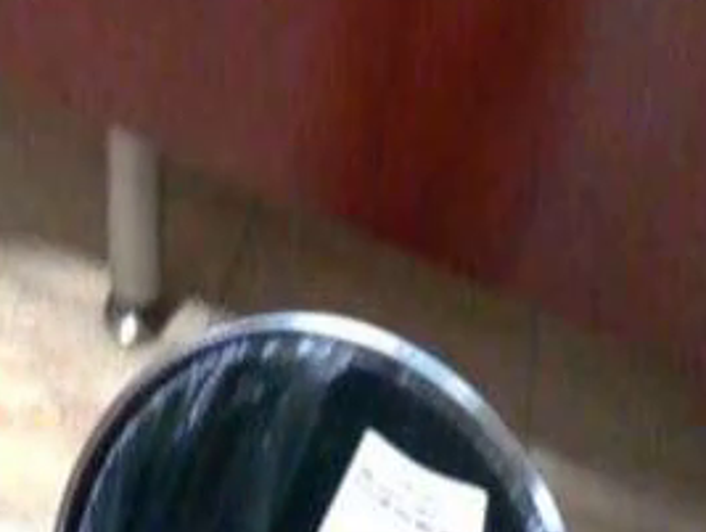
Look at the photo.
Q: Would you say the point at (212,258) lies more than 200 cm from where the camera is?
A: No
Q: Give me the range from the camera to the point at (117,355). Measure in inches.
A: 29.4 in
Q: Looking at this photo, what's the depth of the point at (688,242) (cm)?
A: 55.3 cm
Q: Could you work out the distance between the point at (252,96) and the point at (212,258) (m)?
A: 0.276 m
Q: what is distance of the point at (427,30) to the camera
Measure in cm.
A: 52.7 cm
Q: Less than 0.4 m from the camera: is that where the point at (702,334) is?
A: No
